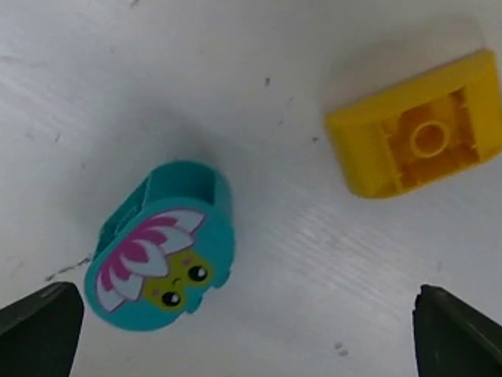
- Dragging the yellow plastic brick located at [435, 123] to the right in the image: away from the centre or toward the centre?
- Away from the centre.
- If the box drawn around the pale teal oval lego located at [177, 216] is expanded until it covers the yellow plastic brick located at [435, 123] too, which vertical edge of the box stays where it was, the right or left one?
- Left.
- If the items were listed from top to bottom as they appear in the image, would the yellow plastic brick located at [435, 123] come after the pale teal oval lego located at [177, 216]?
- No.
